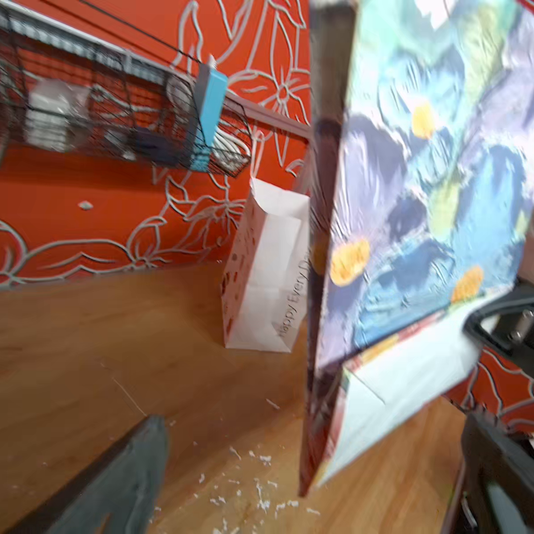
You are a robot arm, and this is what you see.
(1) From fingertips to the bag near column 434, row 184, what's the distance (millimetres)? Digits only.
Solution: 122
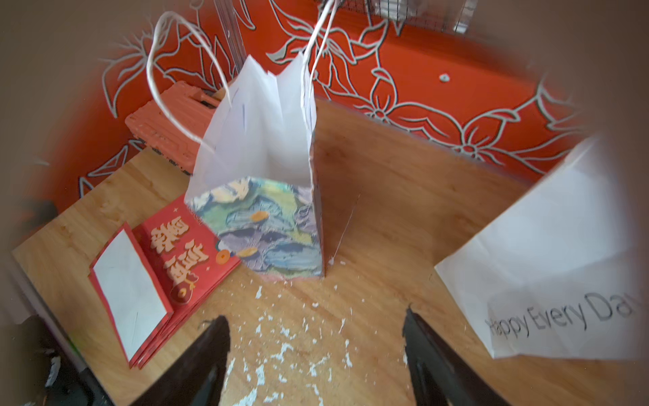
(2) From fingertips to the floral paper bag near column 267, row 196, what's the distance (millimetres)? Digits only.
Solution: 137
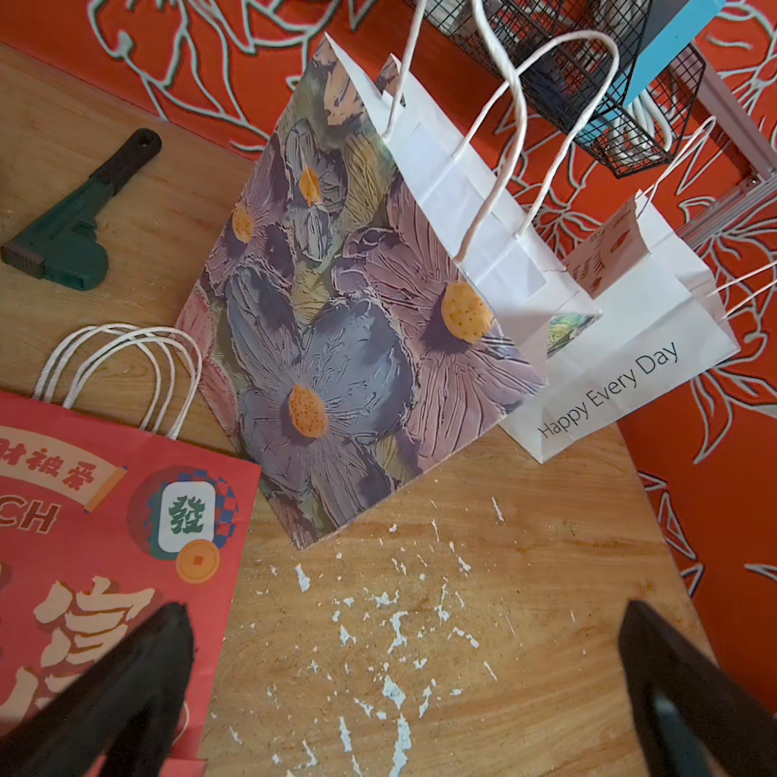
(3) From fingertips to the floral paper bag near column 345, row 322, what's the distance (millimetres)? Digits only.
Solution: 182
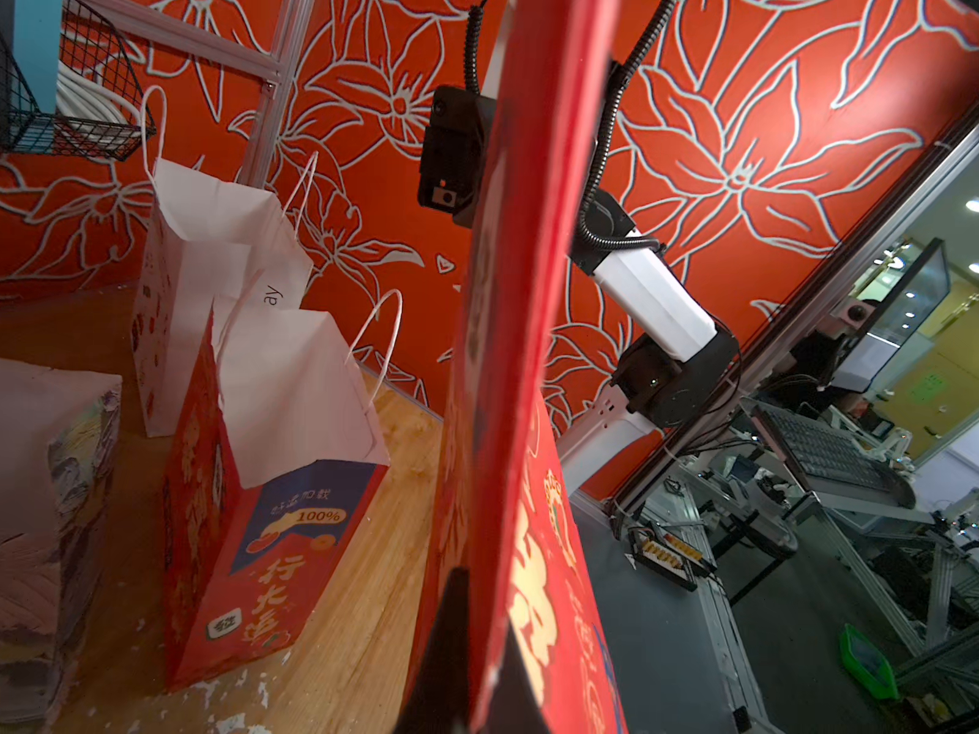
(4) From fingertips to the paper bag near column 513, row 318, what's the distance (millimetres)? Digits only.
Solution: 65
